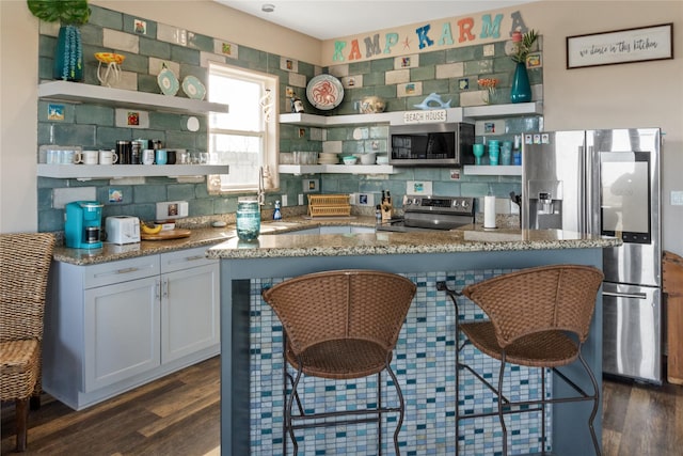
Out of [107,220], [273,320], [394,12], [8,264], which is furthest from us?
[394,12]

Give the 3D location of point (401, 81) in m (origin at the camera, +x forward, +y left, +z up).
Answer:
(5.12, -0.59, 1.43)

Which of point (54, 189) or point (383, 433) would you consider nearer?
point (383, 433)

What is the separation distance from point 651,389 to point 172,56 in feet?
13.6

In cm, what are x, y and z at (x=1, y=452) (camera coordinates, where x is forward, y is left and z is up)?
(254, 165, -109)

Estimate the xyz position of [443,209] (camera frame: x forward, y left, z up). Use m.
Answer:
(4.89, -0.95, 0.17)

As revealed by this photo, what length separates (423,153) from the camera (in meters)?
4.66

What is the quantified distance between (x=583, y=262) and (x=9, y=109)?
3.28m

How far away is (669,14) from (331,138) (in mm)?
3153

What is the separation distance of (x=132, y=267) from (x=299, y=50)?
3.02 m

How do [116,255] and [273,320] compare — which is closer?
[273,320]

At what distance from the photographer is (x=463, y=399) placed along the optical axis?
2430 millimetres

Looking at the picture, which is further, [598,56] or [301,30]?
[301,30]

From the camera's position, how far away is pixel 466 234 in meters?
2.49

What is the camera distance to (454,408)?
243 cm

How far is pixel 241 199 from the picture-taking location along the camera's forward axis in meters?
4.70

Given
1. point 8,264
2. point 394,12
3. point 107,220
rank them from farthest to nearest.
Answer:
1. point 394,12
2. point 107,220
3. point 8,264

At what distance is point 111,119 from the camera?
12.0 ft

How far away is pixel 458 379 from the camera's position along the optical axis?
235 cm

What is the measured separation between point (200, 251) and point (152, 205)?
64cm

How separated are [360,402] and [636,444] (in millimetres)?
1478

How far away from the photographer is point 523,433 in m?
2.48

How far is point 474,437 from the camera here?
246 cm
